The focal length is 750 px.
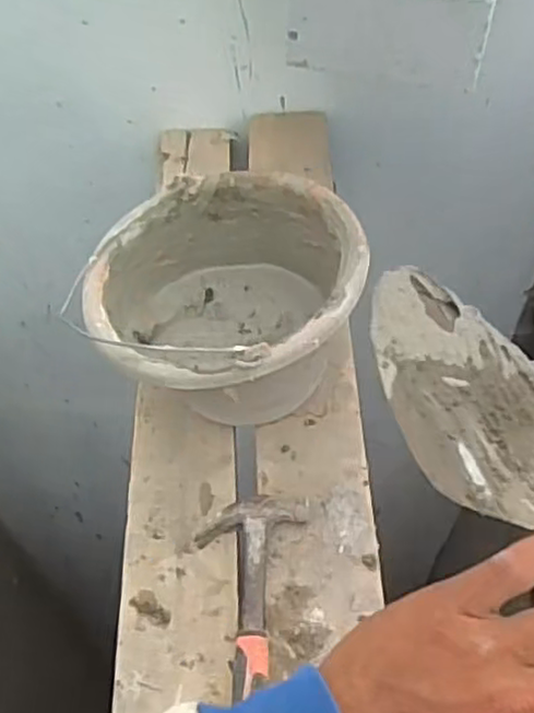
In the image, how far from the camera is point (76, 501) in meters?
2.00

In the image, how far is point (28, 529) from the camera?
2.14m

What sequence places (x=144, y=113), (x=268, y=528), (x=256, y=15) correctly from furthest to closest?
(x=144, y=113) > (x=256, y=15) > (x=268, y=528)

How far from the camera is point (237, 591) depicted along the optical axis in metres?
0.67

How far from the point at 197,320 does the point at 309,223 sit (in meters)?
0.15

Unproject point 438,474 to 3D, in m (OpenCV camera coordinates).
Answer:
(0.068, 0.047, 0.296)

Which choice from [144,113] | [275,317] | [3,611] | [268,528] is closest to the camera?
[268,528]

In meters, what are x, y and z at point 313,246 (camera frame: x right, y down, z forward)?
(0.045, -0.105, 0.743)

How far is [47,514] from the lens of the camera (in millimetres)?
2085

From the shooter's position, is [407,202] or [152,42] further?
[407,202]

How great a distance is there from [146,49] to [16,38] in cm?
16.8

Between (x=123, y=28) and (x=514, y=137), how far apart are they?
0.55m

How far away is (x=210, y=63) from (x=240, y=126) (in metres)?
0.09

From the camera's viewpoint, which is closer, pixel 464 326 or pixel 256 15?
pixel 464 326

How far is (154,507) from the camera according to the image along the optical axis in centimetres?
72.2

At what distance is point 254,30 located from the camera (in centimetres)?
97.3

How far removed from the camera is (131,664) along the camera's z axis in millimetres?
632

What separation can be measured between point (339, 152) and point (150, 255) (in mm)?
458

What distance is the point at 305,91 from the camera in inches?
40.87

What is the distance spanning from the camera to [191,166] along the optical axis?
1.03 metres

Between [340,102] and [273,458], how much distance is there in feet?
1.81

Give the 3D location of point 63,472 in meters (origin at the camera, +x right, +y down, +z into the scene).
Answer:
(-0.520, 0.299, 1.908)

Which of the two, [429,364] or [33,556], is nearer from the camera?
[429,364]
